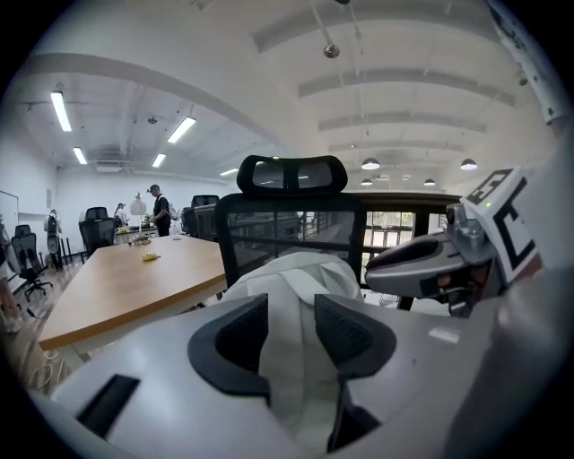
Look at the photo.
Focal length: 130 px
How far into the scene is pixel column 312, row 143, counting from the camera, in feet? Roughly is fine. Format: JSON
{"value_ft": 12}
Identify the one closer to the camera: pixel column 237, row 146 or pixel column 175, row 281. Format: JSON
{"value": "pixel column 175, row 281"}
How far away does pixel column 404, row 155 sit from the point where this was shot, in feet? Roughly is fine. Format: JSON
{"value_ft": 13}
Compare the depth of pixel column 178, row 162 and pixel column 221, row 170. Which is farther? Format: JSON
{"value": "pixel column 221, row 170"}
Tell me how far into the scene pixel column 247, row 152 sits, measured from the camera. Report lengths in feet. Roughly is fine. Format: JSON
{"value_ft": 16}
